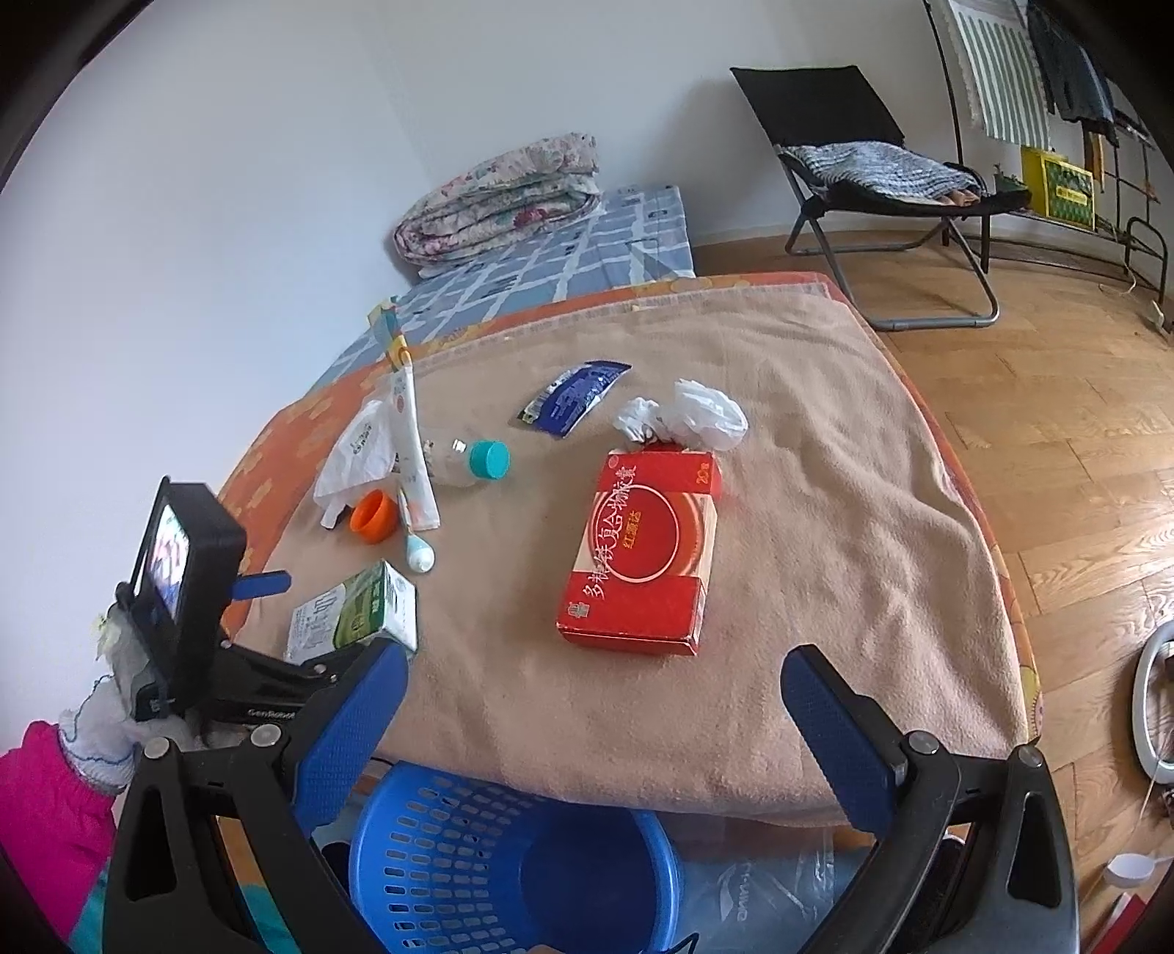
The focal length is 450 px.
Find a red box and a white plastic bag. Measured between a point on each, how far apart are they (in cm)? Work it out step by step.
Red box: pixel (637, 581), depth ≈ 24.6 cm
White plastic bag: pixel (703, 419), depth ≈ 29.2 cm
Offset across the image ≈ 11.1 cm
Depth offset = 29.2 - 24.6 = 4.6 cm
Distance = √(offset across the image² + depth offset²) = √(11.1² + 4.6²) = 12.0 cm
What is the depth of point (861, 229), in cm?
138.4
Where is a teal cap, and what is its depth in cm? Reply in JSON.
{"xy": [486, 455], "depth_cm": 35.0}
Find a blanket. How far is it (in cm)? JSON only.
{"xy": [536, 187], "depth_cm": 116.1}
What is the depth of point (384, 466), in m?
0.365
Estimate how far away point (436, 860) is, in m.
0.316
